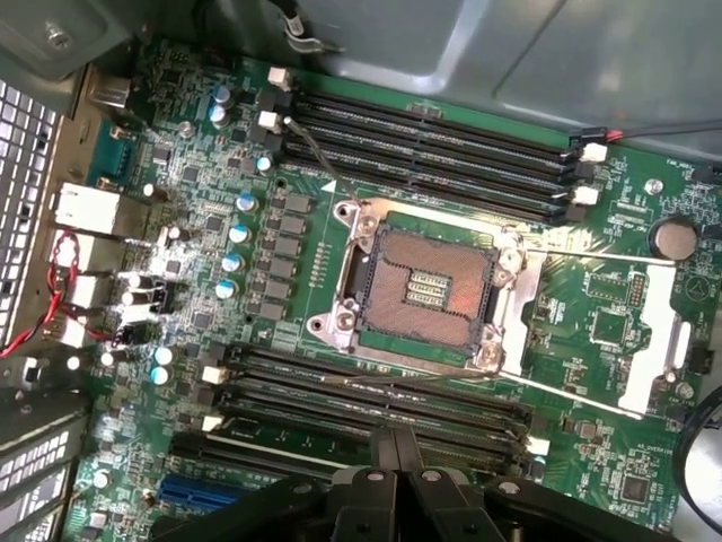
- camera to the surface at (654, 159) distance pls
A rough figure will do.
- 0.22 m
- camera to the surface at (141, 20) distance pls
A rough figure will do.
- 0.17 m
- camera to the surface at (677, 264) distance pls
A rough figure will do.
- 0.22 m
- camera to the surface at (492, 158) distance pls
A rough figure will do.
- 0.21 m
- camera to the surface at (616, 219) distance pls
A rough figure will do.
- 0.22 m
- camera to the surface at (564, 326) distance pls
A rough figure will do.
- 0.22 m
